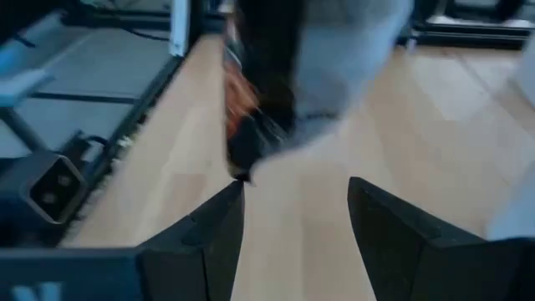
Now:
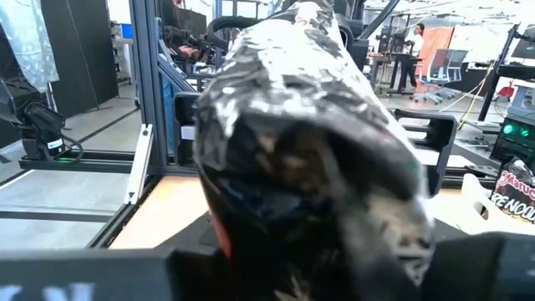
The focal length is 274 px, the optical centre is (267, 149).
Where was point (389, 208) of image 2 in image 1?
moved
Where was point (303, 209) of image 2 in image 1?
moved
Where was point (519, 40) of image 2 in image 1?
out of view
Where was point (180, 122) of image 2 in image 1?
out of view
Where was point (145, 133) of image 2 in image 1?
out of view
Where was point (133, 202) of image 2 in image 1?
[180, 55]
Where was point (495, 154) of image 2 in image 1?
out of view
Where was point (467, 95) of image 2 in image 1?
out of view
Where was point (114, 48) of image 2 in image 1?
out of view
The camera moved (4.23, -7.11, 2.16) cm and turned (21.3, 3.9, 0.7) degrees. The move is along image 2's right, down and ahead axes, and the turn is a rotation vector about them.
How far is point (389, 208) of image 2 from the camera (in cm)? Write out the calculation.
In image 1: it moved, so can't triangulate
Depth ≈ 5.3 cm
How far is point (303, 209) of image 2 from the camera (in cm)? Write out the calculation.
In image 1: it moved, so can't triangulate
Depth ≈ 5.4 cm
